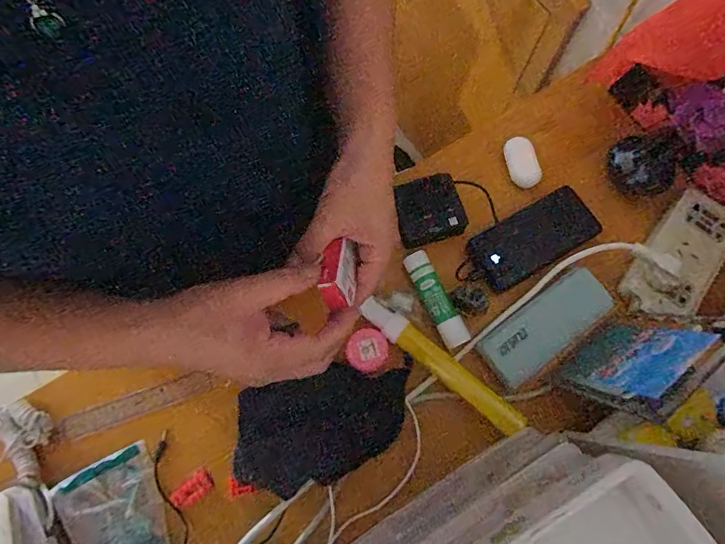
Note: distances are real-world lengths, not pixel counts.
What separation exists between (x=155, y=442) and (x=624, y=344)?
48.7 centimetres

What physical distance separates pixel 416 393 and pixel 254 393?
0.166 m

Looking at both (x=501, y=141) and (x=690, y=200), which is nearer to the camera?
(x=690, y=200)

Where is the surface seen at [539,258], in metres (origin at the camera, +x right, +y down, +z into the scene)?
(0.213, -0.017, 0.516)

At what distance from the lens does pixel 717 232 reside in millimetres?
502

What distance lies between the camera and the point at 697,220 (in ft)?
1.673

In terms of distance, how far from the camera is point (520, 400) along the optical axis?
0.449 m

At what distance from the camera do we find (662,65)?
529mm

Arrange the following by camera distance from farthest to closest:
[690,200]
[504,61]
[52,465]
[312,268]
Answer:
[504,61] → [690,200] → [52,465] → [312,268]

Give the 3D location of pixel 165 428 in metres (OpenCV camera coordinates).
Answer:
(-0.204, 0.162, 0.486)

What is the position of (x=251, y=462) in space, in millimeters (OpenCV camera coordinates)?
(-103, 179, 436)

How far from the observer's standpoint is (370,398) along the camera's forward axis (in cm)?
46.6

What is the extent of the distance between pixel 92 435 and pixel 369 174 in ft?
1.292

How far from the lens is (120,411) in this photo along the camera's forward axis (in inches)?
19.30

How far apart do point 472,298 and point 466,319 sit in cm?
2.8

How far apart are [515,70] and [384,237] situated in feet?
2.057

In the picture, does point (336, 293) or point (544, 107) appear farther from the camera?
point (544, 107)

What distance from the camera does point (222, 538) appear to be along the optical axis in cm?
45.3

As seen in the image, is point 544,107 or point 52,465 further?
point 544,107

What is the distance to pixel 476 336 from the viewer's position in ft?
1.601

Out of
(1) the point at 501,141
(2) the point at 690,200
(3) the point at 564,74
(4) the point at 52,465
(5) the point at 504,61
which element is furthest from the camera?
(1) the point at 501,141

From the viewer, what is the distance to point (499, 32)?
0.777 m

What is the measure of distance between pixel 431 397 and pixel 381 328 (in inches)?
3.46
